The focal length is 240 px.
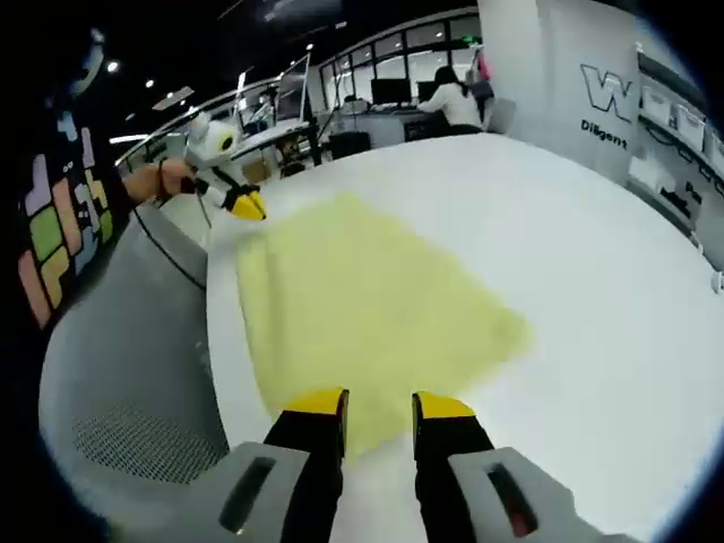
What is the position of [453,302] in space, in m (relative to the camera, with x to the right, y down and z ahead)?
(0.072, 0.019, 0.215)

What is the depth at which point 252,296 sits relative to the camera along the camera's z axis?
0.250 meters

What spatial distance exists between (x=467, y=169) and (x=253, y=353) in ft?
1.790

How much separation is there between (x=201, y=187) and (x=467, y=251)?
0.379 meters

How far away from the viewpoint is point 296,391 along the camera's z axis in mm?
167

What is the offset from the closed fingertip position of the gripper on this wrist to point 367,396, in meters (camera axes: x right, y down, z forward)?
(-0.018, 0.028, 0.033)

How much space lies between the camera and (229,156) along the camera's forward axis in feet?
0.922

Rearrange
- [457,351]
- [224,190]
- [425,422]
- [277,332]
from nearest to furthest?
[425,422] → [457,351] → [277,332] → [224,190]

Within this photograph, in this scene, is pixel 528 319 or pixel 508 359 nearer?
pixel 508 359

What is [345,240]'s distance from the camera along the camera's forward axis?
0.308 metres

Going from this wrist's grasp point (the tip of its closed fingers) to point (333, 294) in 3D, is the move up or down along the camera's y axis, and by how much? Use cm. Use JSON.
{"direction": "up", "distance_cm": 4.3}

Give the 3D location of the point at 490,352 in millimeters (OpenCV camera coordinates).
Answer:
(93, 57, 173)

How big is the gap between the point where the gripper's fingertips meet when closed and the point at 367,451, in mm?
59

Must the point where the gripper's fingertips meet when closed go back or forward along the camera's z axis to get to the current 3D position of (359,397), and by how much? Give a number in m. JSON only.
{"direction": "forward", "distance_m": 0.033}

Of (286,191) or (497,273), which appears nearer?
(497,273)

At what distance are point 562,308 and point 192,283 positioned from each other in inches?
18.31

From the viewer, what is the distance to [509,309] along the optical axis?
7.88 inches

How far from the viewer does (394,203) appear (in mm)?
373

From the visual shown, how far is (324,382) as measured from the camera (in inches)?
6.75

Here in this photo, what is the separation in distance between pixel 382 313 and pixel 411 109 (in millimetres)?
2397

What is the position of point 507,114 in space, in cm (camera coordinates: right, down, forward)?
(111.7, -143.1, 142.8)

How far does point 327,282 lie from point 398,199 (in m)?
0.209

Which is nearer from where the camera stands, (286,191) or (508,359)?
(508,359)

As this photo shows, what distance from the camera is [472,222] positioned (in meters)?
0.312

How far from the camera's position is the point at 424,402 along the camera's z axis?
9.5cm

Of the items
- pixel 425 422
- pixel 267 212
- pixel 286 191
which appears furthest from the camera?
pixel 286 191

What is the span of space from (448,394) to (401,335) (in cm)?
6.4
